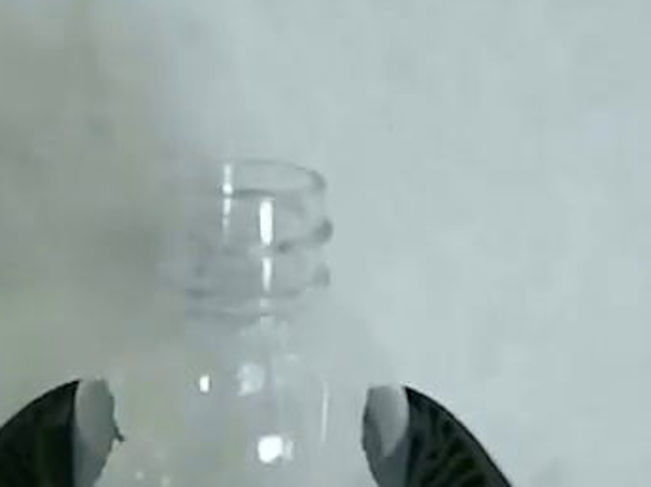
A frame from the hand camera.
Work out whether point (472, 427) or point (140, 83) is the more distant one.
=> point (472, 427)
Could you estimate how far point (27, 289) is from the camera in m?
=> 0.142
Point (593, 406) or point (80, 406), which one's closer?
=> point (80, 406)
